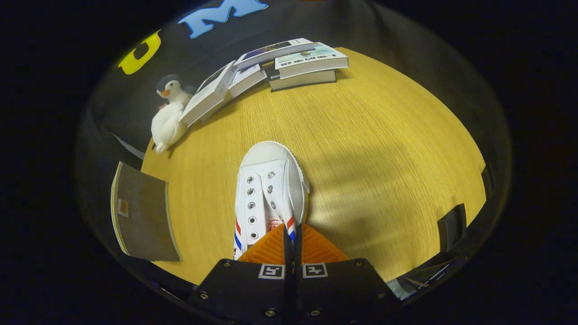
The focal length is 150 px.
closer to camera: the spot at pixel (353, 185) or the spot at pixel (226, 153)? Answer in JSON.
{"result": "spot at pixel (353, 185)"}
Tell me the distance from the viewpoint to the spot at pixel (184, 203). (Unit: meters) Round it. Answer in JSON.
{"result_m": 0.27}
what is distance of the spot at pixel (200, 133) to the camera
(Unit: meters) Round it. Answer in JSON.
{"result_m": 0.33}
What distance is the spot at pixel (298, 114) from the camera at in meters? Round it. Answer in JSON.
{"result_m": 0.25}
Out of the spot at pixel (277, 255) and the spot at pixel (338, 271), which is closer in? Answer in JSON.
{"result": "spot at pixel (338, 271)"}
